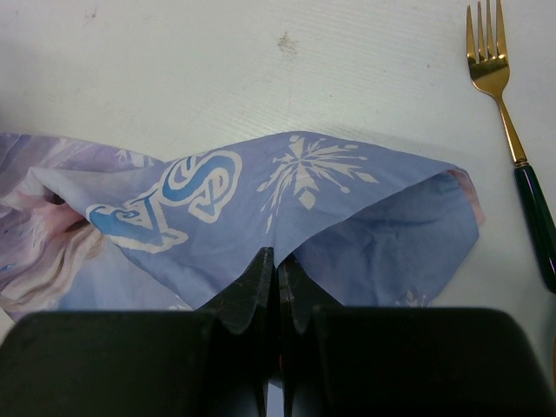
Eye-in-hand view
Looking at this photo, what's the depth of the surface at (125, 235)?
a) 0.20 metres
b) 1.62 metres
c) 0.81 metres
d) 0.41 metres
a
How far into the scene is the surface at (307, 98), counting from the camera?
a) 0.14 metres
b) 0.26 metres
b
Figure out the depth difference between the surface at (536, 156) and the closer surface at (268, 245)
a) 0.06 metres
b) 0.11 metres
a
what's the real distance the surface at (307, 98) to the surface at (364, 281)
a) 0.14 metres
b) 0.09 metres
a
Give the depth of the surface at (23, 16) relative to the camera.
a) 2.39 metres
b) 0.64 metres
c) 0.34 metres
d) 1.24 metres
c
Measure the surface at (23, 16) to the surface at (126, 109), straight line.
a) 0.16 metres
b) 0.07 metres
a
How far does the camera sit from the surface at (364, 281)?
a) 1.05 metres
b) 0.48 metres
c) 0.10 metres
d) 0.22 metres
d
